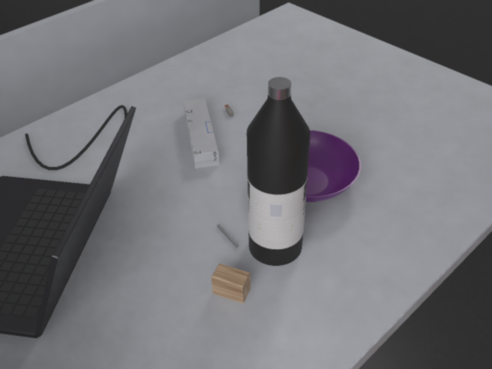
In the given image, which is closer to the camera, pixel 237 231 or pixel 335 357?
pixel 335 357

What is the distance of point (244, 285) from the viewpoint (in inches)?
33.63

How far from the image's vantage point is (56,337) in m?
0.836

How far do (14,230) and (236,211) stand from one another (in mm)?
374

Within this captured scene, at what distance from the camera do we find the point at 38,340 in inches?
32.80

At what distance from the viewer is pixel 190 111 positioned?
1186 mm

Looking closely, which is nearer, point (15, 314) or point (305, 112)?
point (15, 314)

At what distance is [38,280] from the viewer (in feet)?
2.944

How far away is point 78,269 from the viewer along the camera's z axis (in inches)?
36.56

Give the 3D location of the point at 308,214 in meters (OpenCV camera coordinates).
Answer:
(0.109, 0.051, 1.013)

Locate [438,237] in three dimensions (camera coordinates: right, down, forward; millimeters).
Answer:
(319, 89, 966)

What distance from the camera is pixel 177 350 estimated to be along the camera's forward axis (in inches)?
32.14

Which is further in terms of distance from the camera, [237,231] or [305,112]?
[305,112]

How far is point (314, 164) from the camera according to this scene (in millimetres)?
1103

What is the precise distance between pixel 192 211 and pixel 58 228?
0.743 ft

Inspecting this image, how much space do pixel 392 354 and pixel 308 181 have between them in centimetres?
90.3

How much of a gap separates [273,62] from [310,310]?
714 mm
